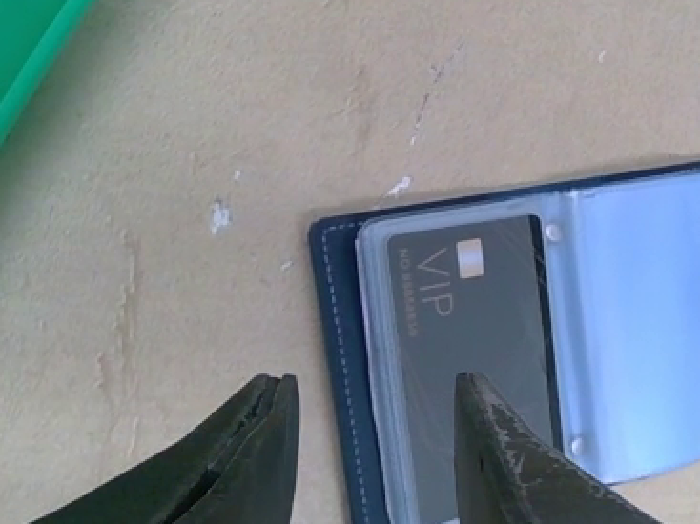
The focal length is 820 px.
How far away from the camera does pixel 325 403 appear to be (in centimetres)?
23.8

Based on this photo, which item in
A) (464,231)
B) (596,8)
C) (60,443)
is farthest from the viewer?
(596,8)

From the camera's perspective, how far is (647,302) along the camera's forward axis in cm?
26.3

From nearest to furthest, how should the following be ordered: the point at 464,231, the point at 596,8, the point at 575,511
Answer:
the point at 575,511 → the point at 464,231 → the point at 596,8

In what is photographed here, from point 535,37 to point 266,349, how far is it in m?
0.13

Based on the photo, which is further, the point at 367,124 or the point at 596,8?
the point at 596,8

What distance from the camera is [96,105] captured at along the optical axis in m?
0.21

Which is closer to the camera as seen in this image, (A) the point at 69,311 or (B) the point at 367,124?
(A) the point at 69,311

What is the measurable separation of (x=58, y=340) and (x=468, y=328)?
11.1cm

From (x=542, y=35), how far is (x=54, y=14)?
15.1cm

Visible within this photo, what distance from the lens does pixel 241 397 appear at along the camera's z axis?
12.8cm

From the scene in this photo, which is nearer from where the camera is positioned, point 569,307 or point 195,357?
point 195,357

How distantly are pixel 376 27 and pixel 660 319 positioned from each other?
0.13 metres

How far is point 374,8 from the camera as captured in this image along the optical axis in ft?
0.79

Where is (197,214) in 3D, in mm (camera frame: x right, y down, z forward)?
(-40, -13, 224)

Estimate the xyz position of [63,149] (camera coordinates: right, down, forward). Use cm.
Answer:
(-7.2, -2.8, 21.2)

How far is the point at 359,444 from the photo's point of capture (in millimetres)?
233

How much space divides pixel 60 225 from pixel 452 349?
11.1 cm

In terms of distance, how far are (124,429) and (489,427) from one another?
0.442 ft

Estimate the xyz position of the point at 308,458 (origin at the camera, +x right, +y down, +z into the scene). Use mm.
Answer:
(-12, 56, 236)

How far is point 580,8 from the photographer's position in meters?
0.27

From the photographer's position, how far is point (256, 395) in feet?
0.42

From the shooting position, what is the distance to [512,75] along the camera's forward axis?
0.26m
